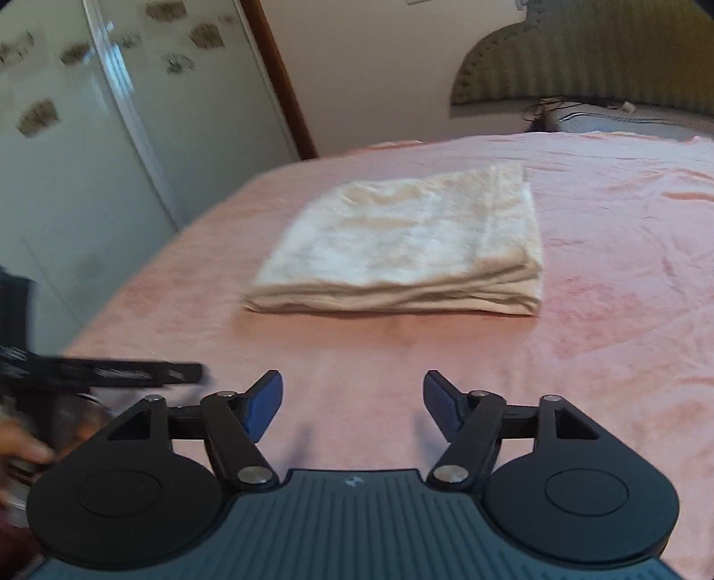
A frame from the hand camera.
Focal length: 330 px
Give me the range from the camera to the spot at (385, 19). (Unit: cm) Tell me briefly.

From the lens, the spot at (385, 19) is about 103.3 cm away.

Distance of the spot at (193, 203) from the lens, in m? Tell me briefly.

The camera is separated from the spot at (193, 203) by 1.043 m.

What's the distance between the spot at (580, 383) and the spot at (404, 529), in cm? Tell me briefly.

The distance of the spot at (580, 383) from the spot at (404, 529) is about 19.0 cm.

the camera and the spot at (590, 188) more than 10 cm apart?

yes

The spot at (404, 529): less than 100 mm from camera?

yes

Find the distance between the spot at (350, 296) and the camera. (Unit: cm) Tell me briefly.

The camera is separated from the spot at (350, 296) by 28.7 cm.

